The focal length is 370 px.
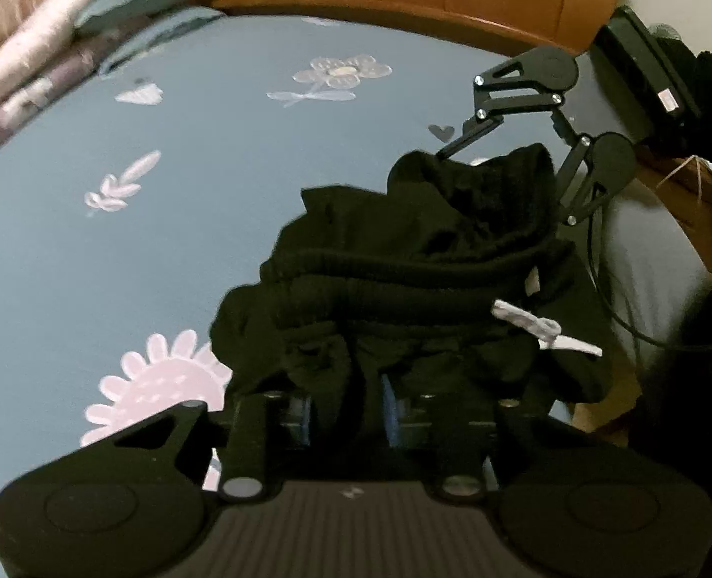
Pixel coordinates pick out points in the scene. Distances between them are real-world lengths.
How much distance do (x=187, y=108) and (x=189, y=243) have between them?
11.72 inches

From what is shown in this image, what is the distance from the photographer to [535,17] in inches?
21.35

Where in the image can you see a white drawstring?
(541, 328)

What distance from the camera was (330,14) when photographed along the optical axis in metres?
0.731

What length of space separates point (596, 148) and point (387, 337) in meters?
0.217

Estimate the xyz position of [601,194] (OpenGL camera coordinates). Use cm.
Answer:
(18.7, 7.2, -23.3)

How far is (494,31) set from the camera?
0.602 metres

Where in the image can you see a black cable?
[633, 332]

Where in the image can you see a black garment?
[406, 263]

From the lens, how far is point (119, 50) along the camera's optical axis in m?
0.656

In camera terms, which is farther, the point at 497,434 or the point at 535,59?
the point at 535,59

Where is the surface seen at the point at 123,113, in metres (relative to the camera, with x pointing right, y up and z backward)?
(-0.384, 0.292, -0.482)

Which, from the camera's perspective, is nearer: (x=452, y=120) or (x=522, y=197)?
(x=522, y=197)

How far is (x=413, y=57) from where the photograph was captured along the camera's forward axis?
0.595 metres

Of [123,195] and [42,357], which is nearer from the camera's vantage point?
[42,357]

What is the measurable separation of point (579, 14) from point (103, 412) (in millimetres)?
936

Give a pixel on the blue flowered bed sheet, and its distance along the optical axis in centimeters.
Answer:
(155, 278), 29.1 centimeters

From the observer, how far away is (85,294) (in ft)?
0.909

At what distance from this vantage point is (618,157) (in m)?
0.222

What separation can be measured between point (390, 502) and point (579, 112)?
29.2 centimetres

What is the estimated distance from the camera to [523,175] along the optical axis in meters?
0.219
